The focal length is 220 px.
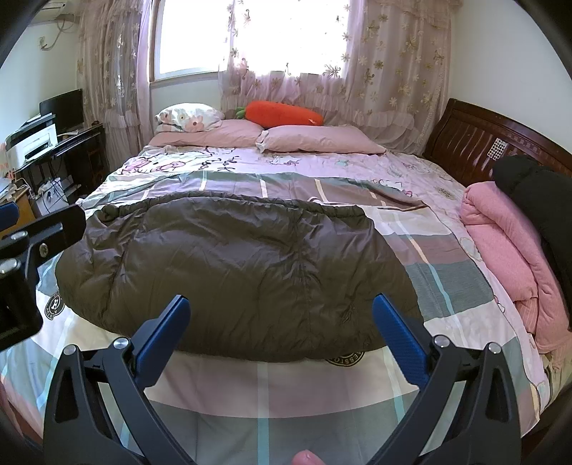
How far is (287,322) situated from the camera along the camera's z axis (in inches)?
9.82

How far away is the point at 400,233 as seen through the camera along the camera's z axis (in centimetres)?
57.0

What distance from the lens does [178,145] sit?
3.492ft

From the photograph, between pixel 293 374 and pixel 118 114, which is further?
pixel 118 114

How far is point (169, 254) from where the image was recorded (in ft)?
0.865

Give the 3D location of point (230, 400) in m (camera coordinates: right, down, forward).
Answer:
(-0.074, 0.233, 0.237)

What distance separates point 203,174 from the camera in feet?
2.482

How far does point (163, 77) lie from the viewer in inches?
45.90

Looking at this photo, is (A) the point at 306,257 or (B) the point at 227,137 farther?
(B) the point at 227,137

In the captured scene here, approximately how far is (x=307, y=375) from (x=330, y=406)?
6.2 centimetres

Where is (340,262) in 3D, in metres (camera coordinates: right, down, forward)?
(0.079, 0.040, 0.292)

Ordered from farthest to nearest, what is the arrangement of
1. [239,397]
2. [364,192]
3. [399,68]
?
[399,68] > [364,192] > [239,397]

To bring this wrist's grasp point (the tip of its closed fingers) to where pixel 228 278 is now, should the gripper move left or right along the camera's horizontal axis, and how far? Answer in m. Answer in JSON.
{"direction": "left", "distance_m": 0.067}

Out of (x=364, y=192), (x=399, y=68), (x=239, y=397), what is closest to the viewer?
(x=239, y=397)

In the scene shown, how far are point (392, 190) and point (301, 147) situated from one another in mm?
515

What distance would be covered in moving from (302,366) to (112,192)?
81.7cm

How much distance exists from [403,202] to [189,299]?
75.0 cm

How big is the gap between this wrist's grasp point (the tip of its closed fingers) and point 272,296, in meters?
0.138

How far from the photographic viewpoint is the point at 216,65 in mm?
1146

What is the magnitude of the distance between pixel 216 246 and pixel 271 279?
0.282 feet

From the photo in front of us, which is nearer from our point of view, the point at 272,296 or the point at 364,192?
the point at 272,296

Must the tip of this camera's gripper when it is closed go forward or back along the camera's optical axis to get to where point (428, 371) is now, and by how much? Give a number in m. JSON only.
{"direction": "back", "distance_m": 0.075}

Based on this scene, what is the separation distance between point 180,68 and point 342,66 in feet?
3.777

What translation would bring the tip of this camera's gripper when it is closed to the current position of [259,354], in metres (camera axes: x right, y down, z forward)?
(-0.031, 0.116, 0.118)

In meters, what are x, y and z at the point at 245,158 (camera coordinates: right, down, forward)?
(-0.173, -0.343, 0.961)

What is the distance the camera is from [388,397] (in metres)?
0.235

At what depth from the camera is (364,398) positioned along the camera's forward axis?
0.240 m
